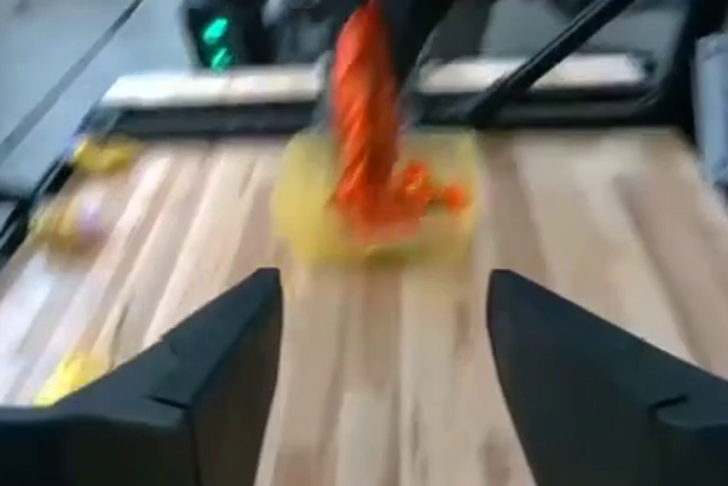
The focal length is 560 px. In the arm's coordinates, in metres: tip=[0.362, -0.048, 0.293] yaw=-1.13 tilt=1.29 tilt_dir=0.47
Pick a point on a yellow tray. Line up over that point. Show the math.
Yellow tray: at (300, 223)
Going straight down, the gripper lands: below the picture
Offset right in the picture ≈ -0.072 m
Offset up in the picture ≈ 0.327 m
Picture right, in the arm's axes = (cos(yaw), sin(yaw)) = (cos(-1.13), sin(-1.13)) = (0.427, -0.904)
Picture up, in the arm's axes = (-sin(yaw), cos(yaw)) = (0.904, 0.427)
Move = offset right × picture right + offset up × picture up = -0.072 × (0.427, -0.904) + 0.327 × (0.904, 0.427) = (0.265, 0.205) m
Target = tip + move = (0.362, -0.048) + (0.265, 0.205) = (0.627, 0.157) m
Distance to move = √(0.265² + 0.205²) = 0.335 m
Lined up already (within 0.02 m)? 0.335 ≥ 0.02, so no
